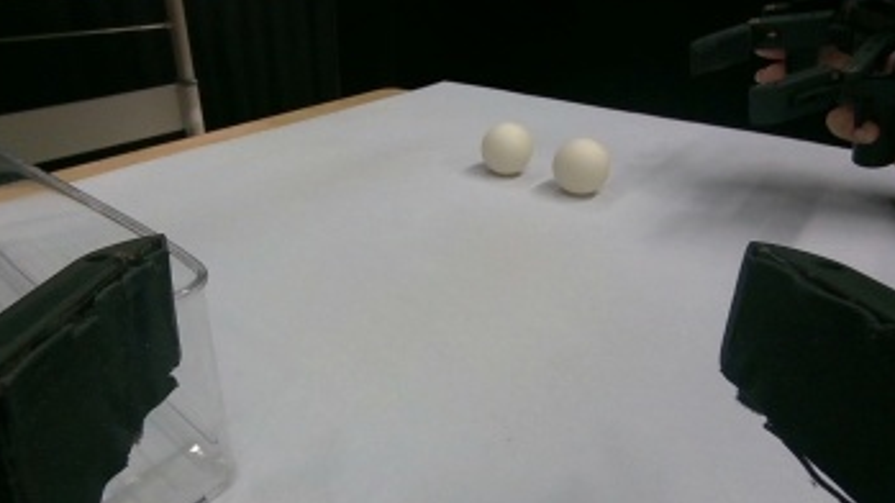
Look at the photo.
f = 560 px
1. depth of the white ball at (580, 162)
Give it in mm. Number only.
387
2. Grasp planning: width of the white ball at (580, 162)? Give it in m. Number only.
0.038
